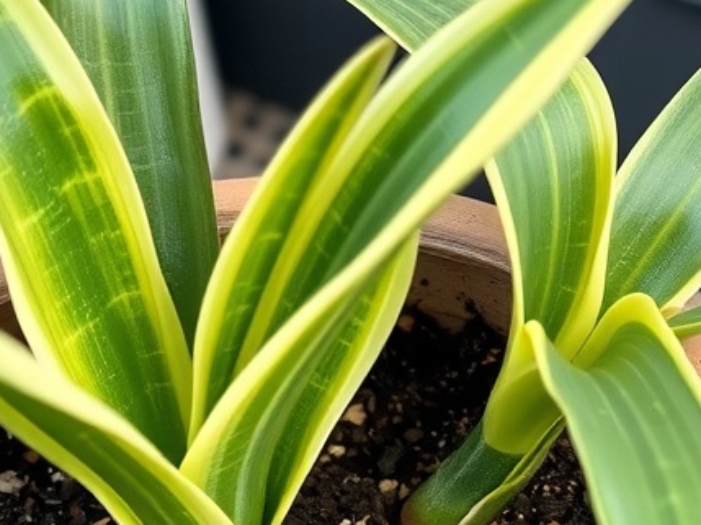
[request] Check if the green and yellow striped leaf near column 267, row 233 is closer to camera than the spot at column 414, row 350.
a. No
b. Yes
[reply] b
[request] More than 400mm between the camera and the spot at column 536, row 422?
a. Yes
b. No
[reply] a
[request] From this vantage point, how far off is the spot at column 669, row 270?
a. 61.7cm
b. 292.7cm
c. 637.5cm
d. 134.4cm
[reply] a
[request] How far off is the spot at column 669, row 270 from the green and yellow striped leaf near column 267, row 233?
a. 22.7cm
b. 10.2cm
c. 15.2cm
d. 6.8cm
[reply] b
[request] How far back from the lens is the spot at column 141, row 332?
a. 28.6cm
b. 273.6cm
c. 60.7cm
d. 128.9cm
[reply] c
